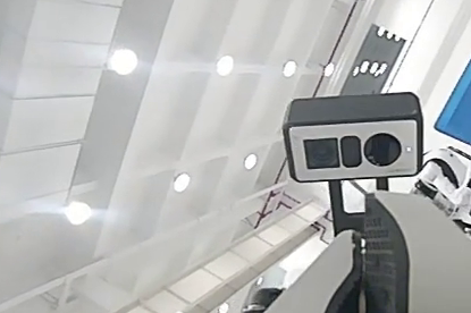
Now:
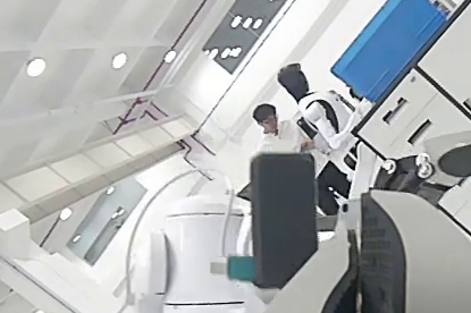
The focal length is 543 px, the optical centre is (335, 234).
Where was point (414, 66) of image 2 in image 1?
out of view
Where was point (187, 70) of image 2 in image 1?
hidden
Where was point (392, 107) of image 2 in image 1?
out of view
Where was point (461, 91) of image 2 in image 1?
out of view
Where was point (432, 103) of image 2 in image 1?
out of view
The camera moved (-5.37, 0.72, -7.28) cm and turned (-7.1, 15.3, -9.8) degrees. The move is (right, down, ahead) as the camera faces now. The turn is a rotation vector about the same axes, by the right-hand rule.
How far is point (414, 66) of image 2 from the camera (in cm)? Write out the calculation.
Same point in image 1: out of view, so can't triangulate
Estimated depth ≈ 221.8 cm
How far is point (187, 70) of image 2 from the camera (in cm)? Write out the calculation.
Same point in image 1: hidden, so can't triangulate
Estimated depth ≈ 664.1 cm
